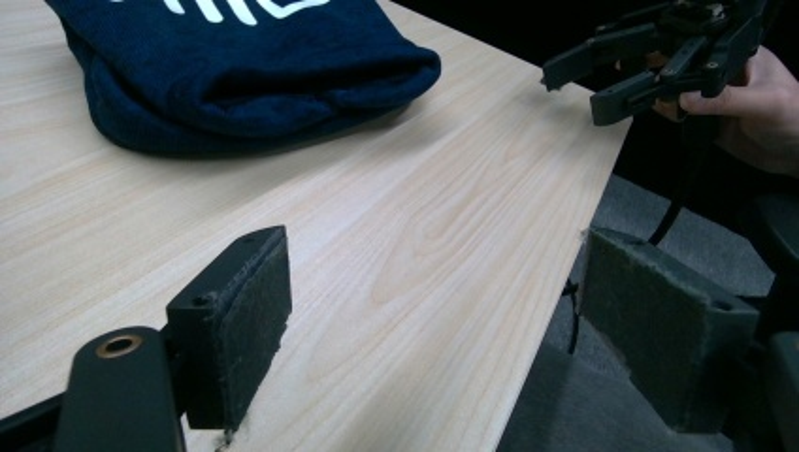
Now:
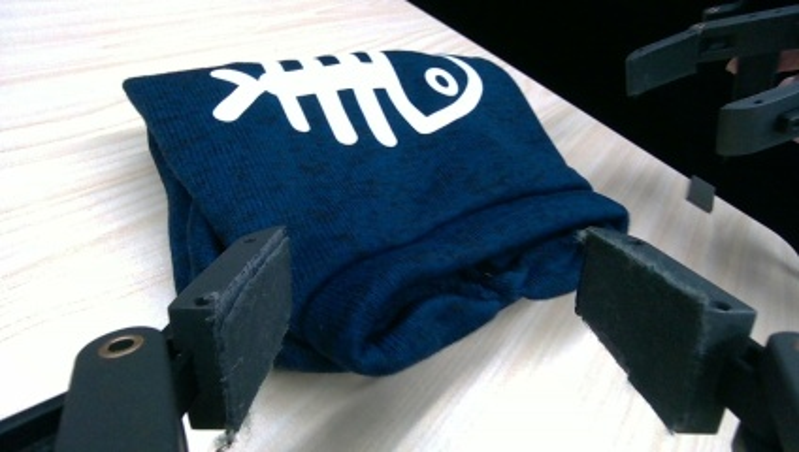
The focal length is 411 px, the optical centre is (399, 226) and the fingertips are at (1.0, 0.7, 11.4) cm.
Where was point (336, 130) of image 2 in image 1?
[206, 14]
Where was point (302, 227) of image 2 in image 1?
[171, 55]
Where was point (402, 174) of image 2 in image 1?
[259, 40]
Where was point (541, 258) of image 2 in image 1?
[366, 85]
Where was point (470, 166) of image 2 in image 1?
[312, 32]
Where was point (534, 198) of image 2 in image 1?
[359, 47]
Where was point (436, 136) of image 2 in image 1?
[289, 19]
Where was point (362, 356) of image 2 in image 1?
[204, 104]
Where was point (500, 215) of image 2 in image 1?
[327, 54]
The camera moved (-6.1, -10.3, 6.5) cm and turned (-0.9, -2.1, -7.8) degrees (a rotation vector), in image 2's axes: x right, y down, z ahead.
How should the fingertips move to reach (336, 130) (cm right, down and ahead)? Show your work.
Match in image 1: (206, 14)
Lens distortion: small
Corrected for the turn = (206, 14) rotated by (0.9, 2.1, 7.8) degrees = (253, -14)
Parallax in y = -14 - 130 = -144 px
Pixels from centre = -14 - 226 = -240 px
Depth = (focal length * move down - pixels from centre * move ahead) / parallax = (411 * (-10.3) - (-240) * 6.5) / (-144) = (-4233.3 - (-1560)) / (-144) = -2673.3 / (-144) = 18.6 cm
Right of the camera = (x - centre x) * depth / focal length = (336 - 399) * 18.6 / 411 = -2.9 cm
Down from the camera = (y - centre y) * depth / focal length = (130 - 226) * 18.6 / 411 = -4.3 cm
From the fingertips = (right, down, depth) - fingertips = (-2.9, -4.3, 18.6) - (1.0, 0.7, 11.4) = (-3.9, -5.0, 7.2) cm
Between the fingers? no
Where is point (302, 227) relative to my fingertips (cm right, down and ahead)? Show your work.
Match in image 1: (171, 55)
Lens distortion: small
Corrected for the turn = (171, 55) rotated by (0.9, 2.1, 7.8) degrees = (214, 22)
Parallax in y = 22 - 227 = -205 px
Pixels from centre = 22 - 226 = -204 px
Depth = (focal length * move down - pixels from centre * move ahead) / parallax = (411 * (-10.3) - (-204) * 6.5) / (-205) = (-4233.3 - (-1326)) / (-205) = -2907.3 / (-205) = 14.2 cm
Right of the camera = (x - centre x) * depth / focal length = (302 - 399) * 14.2 / 411 = -3.4 cm
Down from the camera = (y - centre y) * depth / focal length = (227 - 226) * 14.2 / 411 = 0.0 cm
From the fingertips = (right, down, depth) - fingertips = (-3.4, 0.0, 14.2) - (1.0, 0.7, 11.4) = (-4.4, -0.7, 2.8) cm
Between the fingers? no
